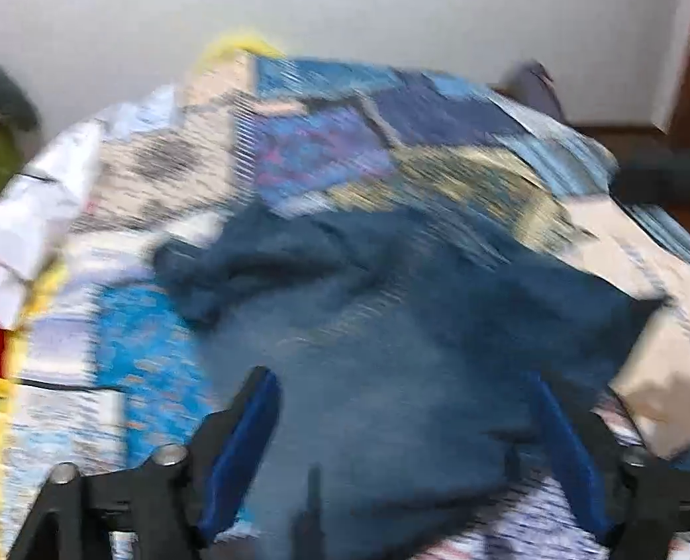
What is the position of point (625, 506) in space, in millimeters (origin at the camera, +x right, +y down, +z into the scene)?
(56, 49, 60)

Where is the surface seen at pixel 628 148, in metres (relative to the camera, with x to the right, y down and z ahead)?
(1.450, -0.688, 1.654)

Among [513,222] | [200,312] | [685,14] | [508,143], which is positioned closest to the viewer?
[200,312]

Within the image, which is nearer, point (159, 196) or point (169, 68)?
point (159, 196)

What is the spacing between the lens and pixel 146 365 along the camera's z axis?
348 mm

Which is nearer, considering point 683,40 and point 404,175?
point 404,175

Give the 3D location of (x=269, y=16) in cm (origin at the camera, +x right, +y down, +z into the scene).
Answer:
(-29.7, -91.1, 119.8)

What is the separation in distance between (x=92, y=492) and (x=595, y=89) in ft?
7.209

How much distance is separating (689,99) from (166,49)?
8.110 ft

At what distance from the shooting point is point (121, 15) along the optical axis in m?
1.055

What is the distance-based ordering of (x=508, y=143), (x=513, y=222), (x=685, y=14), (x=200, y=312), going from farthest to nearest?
1. (x=685, y=14)
2. (x=508, y=143)
3. (x=513, y=222)
4. (x=200, y=312)

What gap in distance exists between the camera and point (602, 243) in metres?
0.345

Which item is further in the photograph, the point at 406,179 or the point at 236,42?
the point at 236,42

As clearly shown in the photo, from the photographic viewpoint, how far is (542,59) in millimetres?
1434

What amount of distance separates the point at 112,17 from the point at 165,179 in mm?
1107

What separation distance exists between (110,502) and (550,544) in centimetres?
22.5

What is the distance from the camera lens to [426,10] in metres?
1.255

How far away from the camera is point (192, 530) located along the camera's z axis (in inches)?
2.65

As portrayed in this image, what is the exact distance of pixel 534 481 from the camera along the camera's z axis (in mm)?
208

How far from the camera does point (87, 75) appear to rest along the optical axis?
3.829ft

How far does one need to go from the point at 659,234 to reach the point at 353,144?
39.2 cm

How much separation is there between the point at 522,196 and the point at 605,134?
6.300 feet

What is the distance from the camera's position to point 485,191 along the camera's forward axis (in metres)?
0.396
